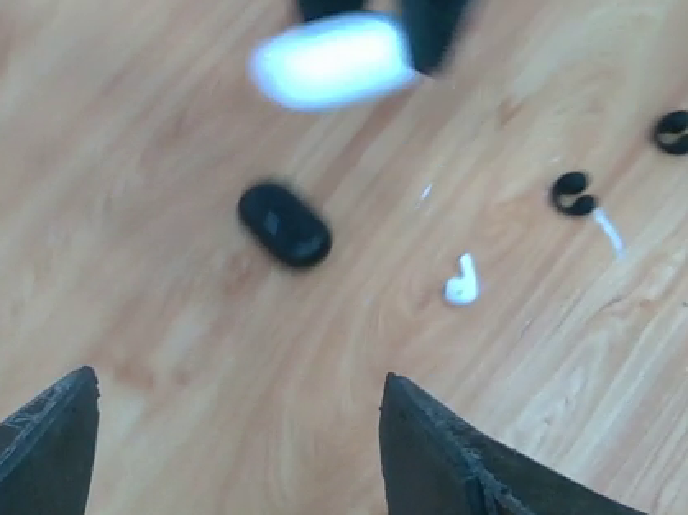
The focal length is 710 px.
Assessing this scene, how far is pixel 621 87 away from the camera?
1.560 feet

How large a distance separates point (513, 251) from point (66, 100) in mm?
323

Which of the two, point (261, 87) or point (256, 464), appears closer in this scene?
point (256, 464)

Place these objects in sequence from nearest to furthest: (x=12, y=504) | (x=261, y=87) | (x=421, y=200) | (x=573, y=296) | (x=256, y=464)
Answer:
1. (x=12, y=504)
2. (x=256, y=464)
3. (x=573, y=296)
4. (x=421, y=200)
5. (x=261, y=87)

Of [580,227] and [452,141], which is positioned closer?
[580,227]

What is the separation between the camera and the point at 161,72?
0.501 metres

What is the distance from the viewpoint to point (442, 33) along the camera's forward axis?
0.706ft

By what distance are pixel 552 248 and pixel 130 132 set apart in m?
0.283

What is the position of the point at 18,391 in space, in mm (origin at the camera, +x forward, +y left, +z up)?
(407, 198, -81)

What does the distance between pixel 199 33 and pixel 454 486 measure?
0.476 metres

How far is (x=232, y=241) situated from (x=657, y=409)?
10.04 inches

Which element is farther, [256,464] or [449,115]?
[449,115]

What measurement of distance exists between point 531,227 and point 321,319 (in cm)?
13.5

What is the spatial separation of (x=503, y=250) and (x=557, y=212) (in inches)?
1.58

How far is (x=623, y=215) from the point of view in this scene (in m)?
0.439

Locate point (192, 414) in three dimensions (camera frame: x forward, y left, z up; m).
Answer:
(0.398, 0.087, -0.090)

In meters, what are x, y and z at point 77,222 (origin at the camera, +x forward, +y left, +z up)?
(0.454, 0.176, 0.024)

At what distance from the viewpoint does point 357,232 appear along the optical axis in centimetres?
44.2

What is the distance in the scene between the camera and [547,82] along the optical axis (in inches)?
18.90

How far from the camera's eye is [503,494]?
89 mm

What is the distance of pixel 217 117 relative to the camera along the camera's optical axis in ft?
1.584

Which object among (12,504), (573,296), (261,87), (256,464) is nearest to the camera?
(12,504)

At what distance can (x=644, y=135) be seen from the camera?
1.512 ft
